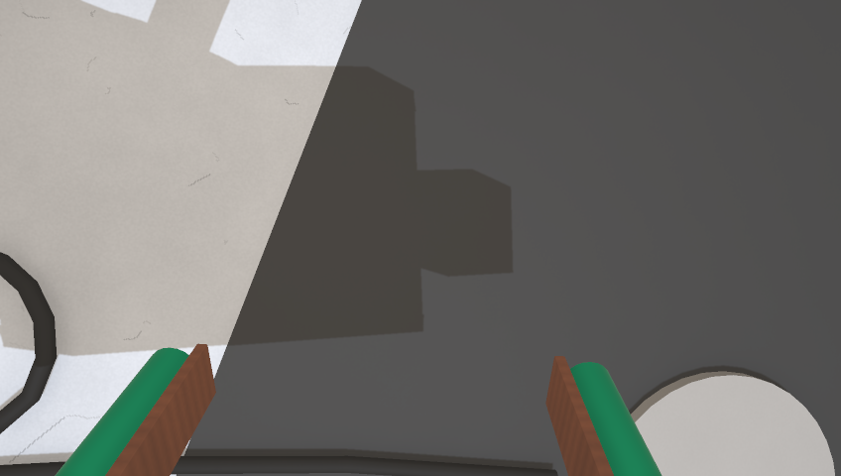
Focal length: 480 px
The along-axis distance from the fingertips to the surface at (175, 147) works out to 5.1 centimeters.
Measured sideways from the fingers, the position of the surface at (517, 281) is 3.7 centimeters to the right.
The remaining forward travel before the fingers are even with the surface at (374, 283) is 4.4 centimeters.
